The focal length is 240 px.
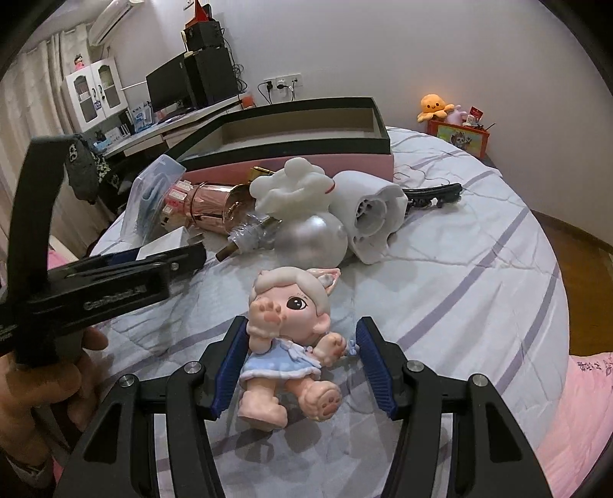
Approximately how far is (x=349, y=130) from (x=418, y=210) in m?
0.233

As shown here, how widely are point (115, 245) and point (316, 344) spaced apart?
27.4 centimetres

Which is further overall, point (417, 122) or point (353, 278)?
point (417, 122)

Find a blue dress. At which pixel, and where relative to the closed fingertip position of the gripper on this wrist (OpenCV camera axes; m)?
(279, 361), offset (-0.009, 0.000, -0.048)

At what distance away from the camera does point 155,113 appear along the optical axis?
4.851 feet

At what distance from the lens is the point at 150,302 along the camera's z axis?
9.7cm

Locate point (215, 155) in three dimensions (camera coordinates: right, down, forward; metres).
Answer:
(-0.079, -0.098, 0.191)

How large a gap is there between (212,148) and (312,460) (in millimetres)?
431

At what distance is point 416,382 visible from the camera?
2.48 inches

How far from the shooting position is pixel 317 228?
0.131 metres

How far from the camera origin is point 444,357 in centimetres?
9.8

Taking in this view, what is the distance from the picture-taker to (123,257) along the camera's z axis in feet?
0.519

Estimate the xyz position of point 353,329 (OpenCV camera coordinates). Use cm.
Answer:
(2.8, 3.5, 12.1)

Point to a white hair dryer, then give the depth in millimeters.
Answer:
(368,218), 144 millimeters

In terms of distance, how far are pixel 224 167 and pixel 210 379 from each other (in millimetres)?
185

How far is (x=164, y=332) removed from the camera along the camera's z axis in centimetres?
13.5

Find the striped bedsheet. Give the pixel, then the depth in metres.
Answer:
(479, 276), 0.125 metres

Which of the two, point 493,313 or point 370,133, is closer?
point 493,313

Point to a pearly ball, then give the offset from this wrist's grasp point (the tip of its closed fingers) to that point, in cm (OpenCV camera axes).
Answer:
(307, 215), offset (0.2, -6.3, 0.1)

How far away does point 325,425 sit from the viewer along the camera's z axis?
0.089m

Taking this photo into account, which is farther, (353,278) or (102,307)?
(353,278)
